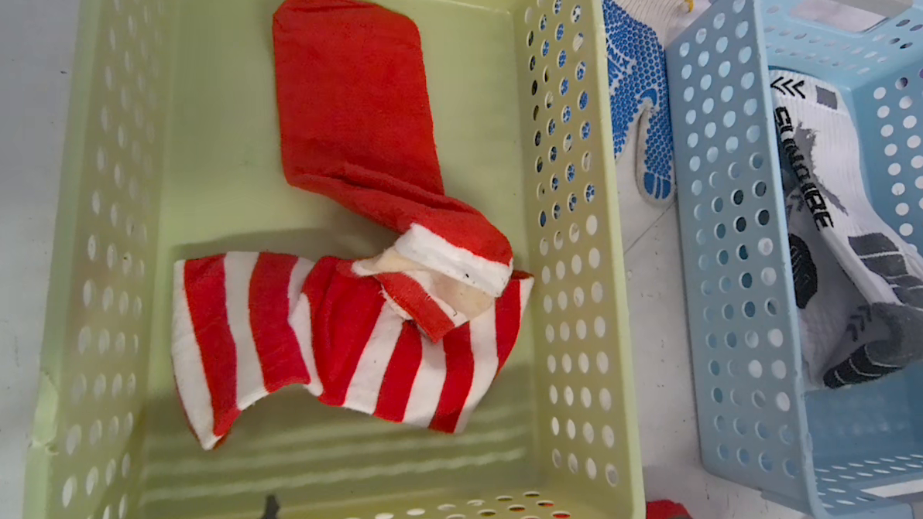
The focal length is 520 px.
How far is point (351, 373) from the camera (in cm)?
23.9
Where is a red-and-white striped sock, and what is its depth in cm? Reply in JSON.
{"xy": [279, 321], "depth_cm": 21.5}
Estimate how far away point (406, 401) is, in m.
0.248
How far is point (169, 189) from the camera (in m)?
0.252
